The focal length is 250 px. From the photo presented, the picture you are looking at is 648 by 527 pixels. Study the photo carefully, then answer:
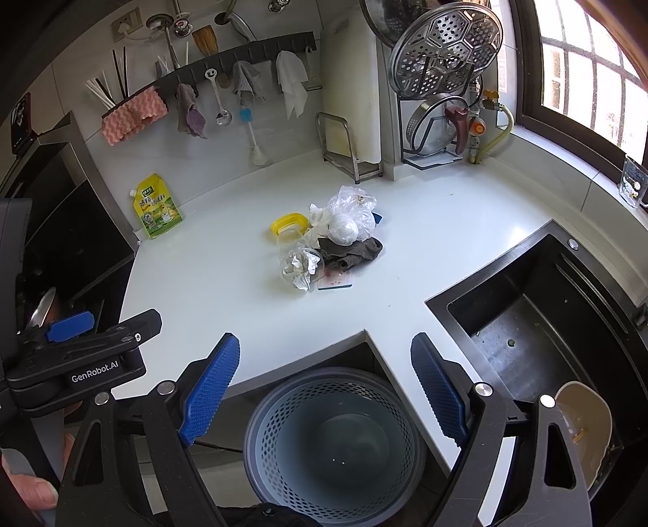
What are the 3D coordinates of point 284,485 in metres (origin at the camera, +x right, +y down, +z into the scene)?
(-0.070, 0.353, 0.309)

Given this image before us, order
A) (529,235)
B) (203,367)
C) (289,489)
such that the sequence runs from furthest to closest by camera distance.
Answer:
(529,235), (289,489), (203,367)

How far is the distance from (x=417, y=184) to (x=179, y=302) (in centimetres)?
59.5

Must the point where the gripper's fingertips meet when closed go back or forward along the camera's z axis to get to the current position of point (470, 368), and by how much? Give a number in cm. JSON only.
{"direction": "forward", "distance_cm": 13.0}

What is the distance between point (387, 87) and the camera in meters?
0.413

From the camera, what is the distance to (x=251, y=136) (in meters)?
0.613

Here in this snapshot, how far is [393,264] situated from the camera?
398 mm

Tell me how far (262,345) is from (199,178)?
566 millimetres

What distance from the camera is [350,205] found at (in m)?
0.388

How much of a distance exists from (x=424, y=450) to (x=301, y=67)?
82.0 cm

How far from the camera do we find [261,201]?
0.622 metres

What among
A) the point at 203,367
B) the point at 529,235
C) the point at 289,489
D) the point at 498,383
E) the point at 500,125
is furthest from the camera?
the point at 500,125

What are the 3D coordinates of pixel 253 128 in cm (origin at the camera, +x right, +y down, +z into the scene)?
(-20.5, -42.2, 59.9)

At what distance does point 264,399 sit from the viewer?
13.65 inches

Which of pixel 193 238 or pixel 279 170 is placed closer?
pixel 193 238

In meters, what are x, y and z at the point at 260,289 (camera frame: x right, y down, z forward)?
(-0.110, 0.022, 0.412)

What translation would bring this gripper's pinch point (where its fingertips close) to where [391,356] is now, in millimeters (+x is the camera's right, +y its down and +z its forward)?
(82, 64, 167)

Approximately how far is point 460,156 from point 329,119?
36.6 centimetres

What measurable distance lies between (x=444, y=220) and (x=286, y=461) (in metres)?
0.570

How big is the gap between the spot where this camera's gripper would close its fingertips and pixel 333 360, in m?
0.259

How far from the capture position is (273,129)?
0.624 meters

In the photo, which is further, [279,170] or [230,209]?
[279,170]

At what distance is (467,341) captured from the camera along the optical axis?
284mm

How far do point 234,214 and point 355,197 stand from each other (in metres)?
0.352

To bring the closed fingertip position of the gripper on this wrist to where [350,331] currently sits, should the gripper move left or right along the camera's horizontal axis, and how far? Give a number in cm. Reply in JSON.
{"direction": "right", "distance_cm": 3.2}

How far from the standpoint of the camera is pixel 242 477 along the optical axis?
0.774 metres
